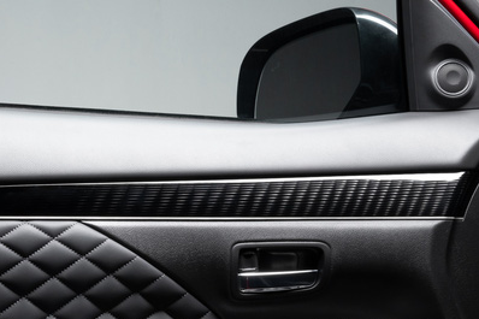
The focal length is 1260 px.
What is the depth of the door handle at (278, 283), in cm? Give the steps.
Endpoints: (238, 283), (318, 280)
True size ≈ 10.0 cm
Size in the image = sqrt((318 - 238)^2 + (283 - 280)^2) = 80 px
Distance = focal length * true size / size in the image = 1260 * 10.0 / 80 = 157.5 cm
